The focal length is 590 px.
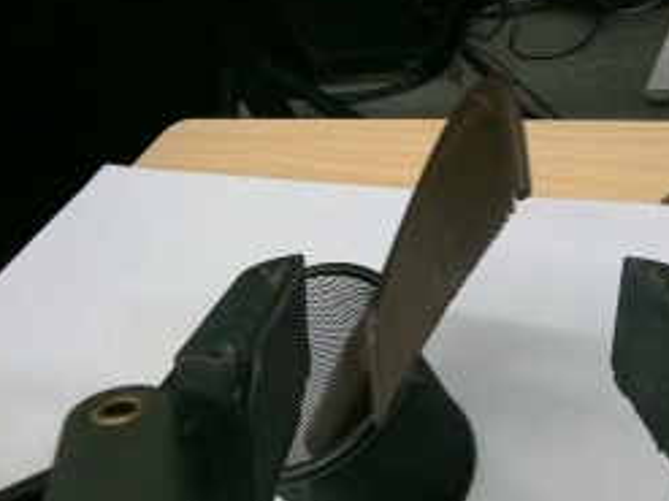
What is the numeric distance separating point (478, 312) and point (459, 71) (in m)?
1.51

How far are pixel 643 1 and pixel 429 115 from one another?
665 millimetres

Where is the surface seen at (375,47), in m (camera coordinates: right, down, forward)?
(0.120, -0.576, 1.677)

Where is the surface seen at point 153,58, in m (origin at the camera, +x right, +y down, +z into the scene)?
(-0.444, -0.479, 1.542)

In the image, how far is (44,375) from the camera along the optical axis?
442mm

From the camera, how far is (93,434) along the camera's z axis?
0.07m

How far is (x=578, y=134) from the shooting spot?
0.40 m

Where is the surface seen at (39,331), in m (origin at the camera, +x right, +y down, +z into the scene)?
(-0.223, 0.063, 0.480)

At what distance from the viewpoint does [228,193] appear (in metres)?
0.50

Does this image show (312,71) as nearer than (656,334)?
No

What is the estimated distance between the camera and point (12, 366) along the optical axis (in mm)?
465

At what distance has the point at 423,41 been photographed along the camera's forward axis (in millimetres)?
1638

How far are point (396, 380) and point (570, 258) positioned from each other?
18.5cm

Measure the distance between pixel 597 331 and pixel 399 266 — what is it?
0.15 m

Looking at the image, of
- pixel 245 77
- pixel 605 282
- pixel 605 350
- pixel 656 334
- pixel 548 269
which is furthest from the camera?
pixel 245 77

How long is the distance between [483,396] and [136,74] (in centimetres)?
143.5

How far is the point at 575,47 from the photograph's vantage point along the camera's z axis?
1.51 metres

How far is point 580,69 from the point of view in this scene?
1.45 m

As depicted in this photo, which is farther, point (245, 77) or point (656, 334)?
point (245, 77)

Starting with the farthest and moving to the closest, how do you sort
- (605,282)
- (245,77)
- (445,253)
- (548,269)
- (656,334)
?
(245,77) > (548,269) > (605,282) > (445,253) > (656,334)

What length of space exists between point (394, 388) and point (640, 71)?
4.794 ft

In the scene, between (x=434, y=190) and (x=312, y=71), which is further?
(x=312, y=71)

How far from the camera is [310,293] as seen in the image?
25.0 cm
